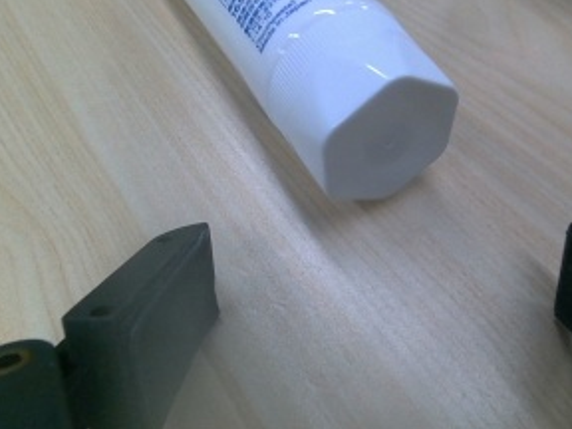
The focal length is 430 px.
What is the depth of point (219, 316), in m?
0.10
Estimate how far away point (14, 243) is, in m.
0.11
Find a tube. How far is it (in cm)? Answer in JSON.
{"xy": [356, 96], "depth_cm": 8.7}
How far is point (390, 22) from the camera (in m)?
0.10
